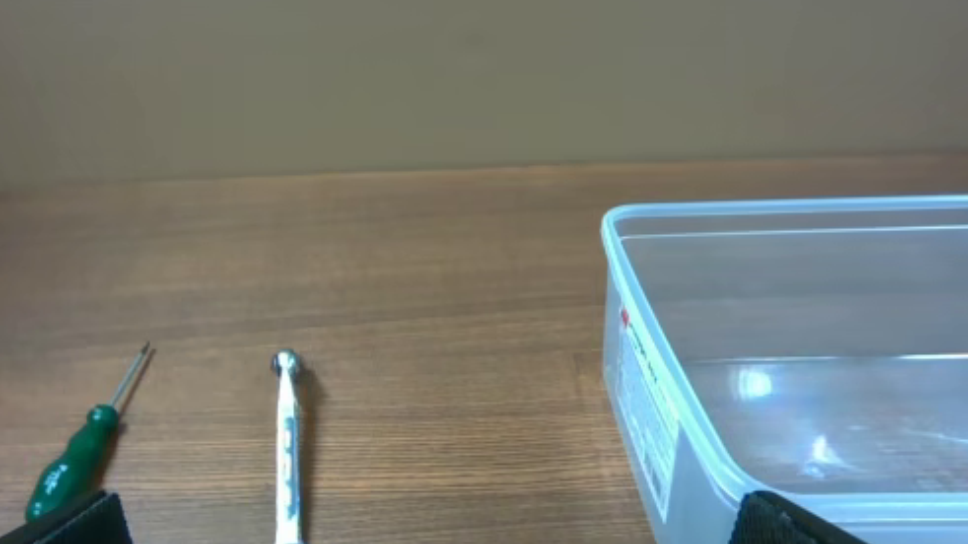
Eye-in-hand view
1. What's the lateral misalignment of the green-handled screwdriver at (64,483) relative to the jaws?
172 millimeters left
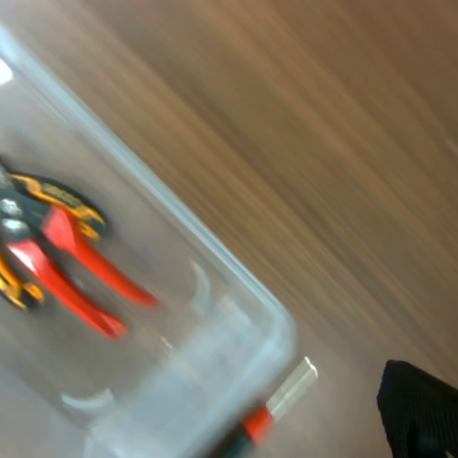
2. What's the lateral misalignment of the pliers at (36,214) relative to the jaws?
98 millimeters left
